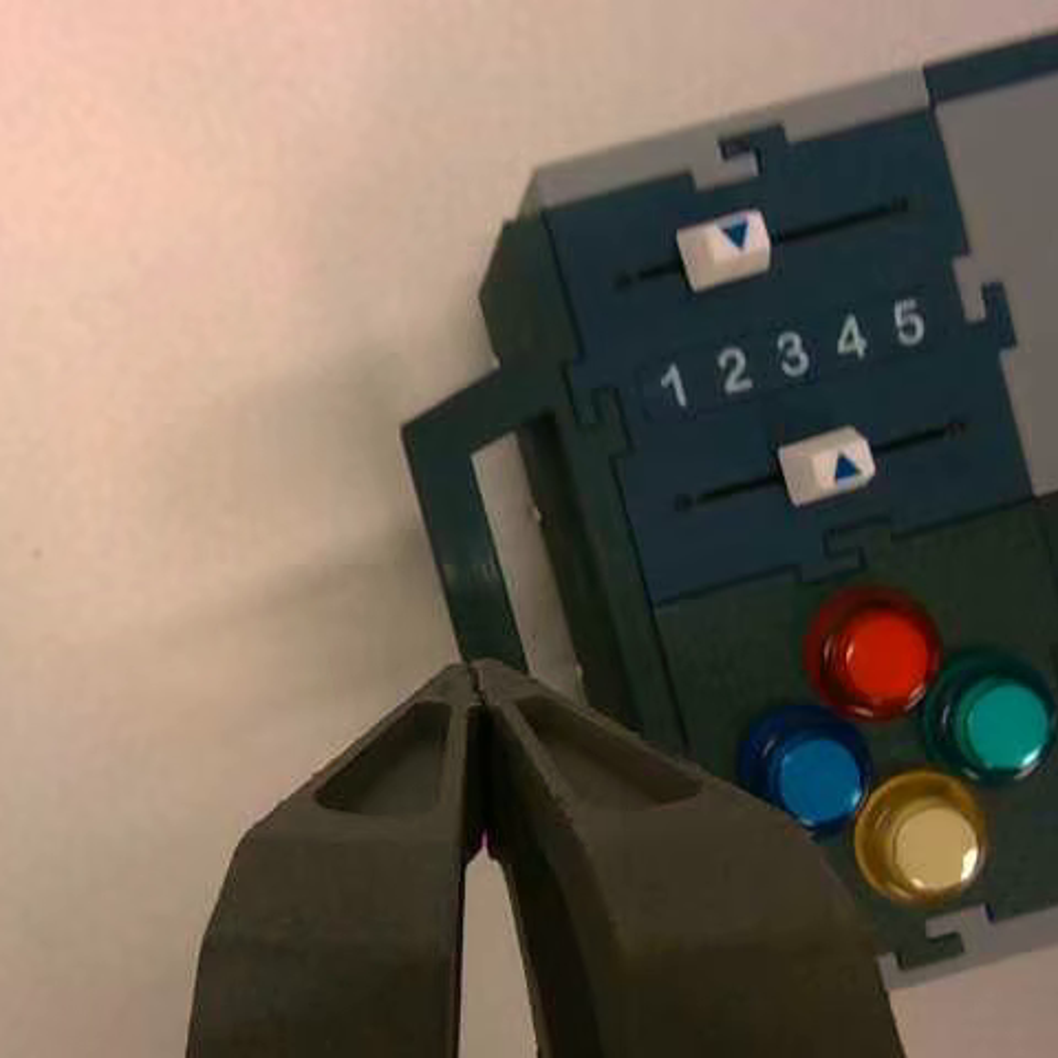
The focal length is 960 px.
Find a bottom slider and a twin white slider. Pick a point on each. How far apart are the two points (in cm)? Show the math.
Bottom slider: pixel (832, 470), depth ≈ 21.9 cm
Twin white slider: pixel (732, 243), depth ≈ 21.7 cm
Offset in the image plane ≈ 5.7 cm
Depth offset = 21.9 - 21.7 = 0.2 cm
Total distance = √(offset in the image plane² + depth offset²) = √(5.7² + 0.2²) = 5.7 cm
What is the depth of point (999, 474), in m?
0.23
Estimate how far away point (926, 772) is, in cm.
23.4
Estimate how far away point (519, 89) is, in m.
0.32
